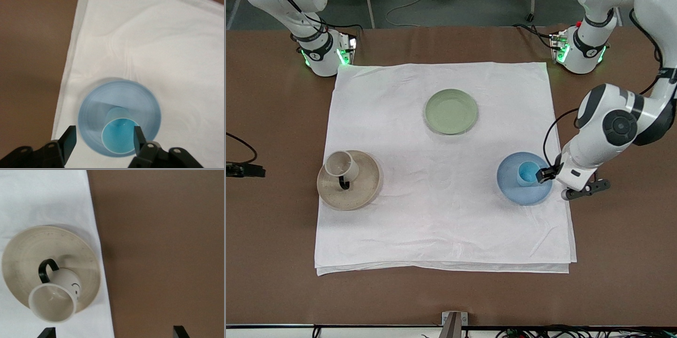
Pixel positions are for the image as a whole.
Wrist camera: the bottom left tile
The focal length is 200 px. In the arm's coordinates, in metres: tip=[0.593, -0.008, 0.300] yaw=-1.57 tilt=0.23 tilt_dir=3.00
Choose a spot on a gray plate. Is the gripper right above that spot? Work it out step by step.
Gray plate: pixel (22, 257)
Where the gripper would land: (126, 239)
Offset right in the picture ~ -0.239 m
Offset up in the picture ~ -0.037 m
Picture right, in the arm's axes = (cos(yaw), sin(yaw)) = (cos(-1.57), sin(-1.57)) = (0.001, -1.000)
Picture up, in the arm's axes = (-sin(yaw), cos(yaw)) = (1.000, 0.001)
Move = offset right * picture right + offset up * picture up = -0.239 * (0.001, -1.000) + (-0.037) * (1.000, 0.001) = (-0.037, 0.239) m
New position = tip + move = (0.593, -0.008) + (-0.037, 0.239) = (0.556, 0.231) m
Distance to move = sqrt((-0.037)**2 + 0.239**2) = 0.242 m
Lined up (within 0.02 m)? 0.242 >= 0.02, so no
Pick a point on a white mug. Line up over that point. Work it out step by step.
White mug: pixel (56, 300)
Where the gripper would land: (126, 239)
Offset right in the picture ~ -0.174 m
Offset up in the picture ~ -0.149 m
Picture right, in the arm's axes = (cos(yaw), sin(yaw)) = (cos(-1.57), sin(-1.57)) = (0.001, -1.000)
Picture up, in the arm's axes = (-sin(yaw), cos(yaw)) = (1.000, 0.001)
Move = offset right * picture right + offset up * picture up = -0.174 * (0.001, -1.000) + (-0.149) * (1.000, 0.001) = (-0.149, 0.174) m
New position = tip + move = (0.593, -0.008) + (-0.149, 0.174) = (0.444, 0.166) m
Distance to move = sqrt((-0.149)**2 + 0.174**2) = 0.229 m
Lined up already (within 0.02 m)? 0.229 >= 0.02, so no
